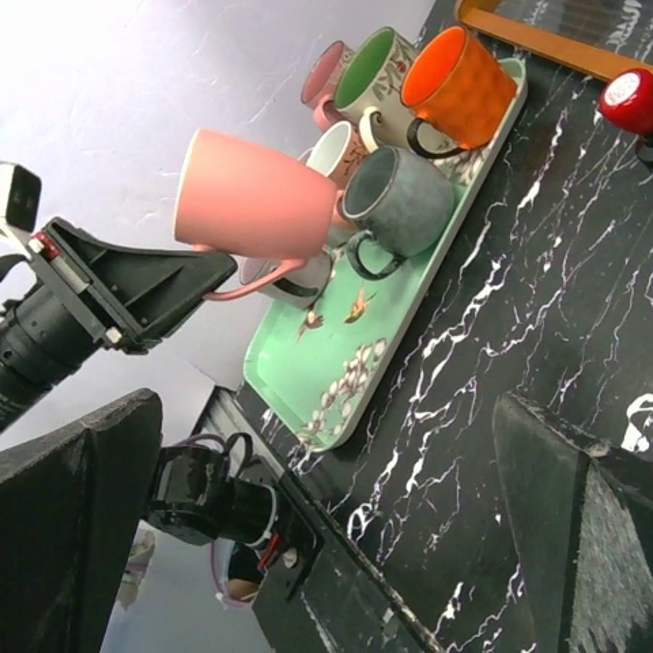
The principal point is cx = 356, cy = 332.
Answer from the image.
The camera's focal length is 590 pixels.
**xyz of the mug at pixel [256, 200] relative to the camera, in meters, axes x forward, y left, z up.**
(0.394, 0.067, 0.088)

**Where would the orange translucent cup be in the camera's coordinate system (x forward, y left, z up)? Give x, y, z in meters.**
(0.541, -0.094, 0.219)

